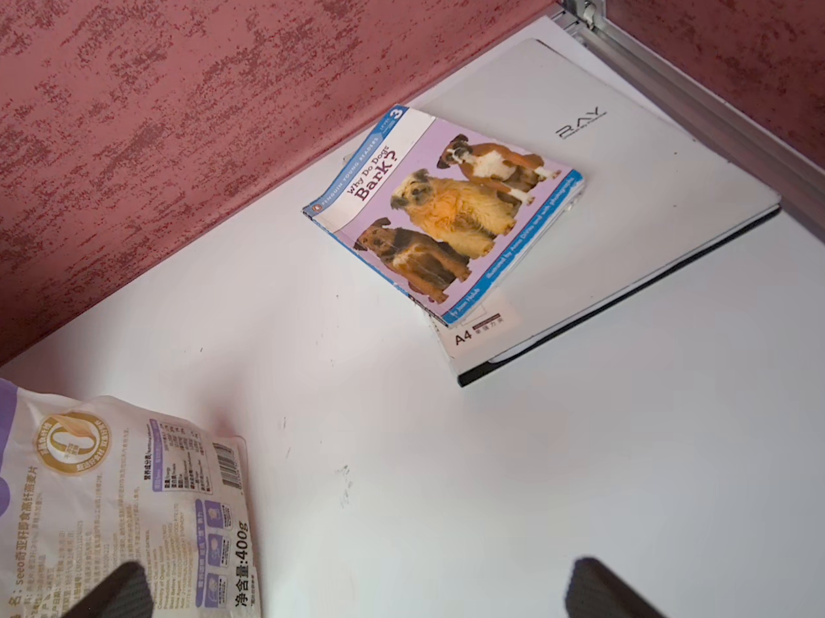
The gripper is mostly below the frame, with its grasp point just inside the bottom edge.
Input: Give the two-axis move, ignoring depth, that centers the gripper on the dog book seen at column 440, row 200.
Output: right 3.0 in and up 0.5 in
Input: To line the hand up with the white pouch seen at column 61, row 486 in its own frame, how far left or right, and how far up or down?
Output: left 7.1 in and down 4.3 in
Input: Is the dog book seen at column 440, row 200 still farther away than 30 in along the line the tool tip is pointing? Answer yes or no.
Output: no
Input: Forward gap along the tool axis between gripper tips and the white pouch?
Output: approx. 5.5 in
